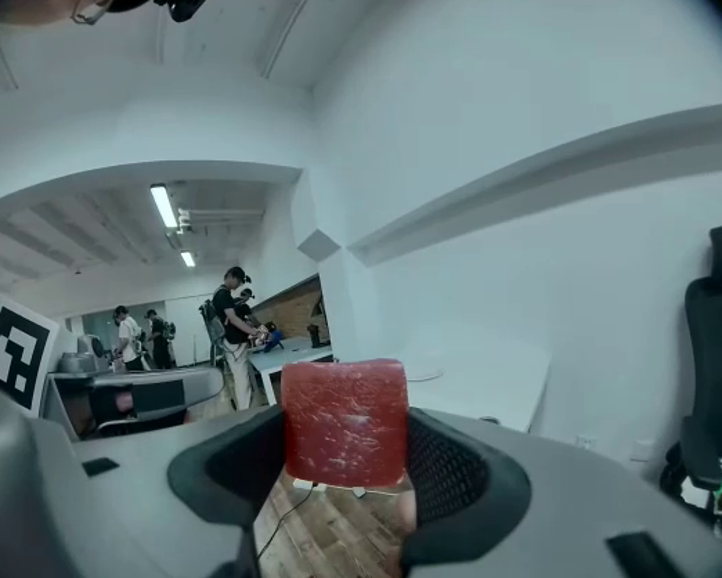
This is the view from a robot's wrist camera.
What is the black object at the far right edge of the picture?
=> It is a black office chair.
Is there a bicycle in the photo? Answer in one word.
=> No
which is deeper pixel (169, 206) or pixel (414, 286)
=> Pixel (169, 206)
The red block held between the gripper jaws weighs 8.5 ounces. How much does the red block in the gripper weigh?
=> The red block weighs 8.5 ounces.
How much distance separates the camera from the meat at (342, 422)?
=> Around 0.094 meters
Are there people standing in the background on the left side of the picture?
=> Yes, there are people standing in the background on the left.
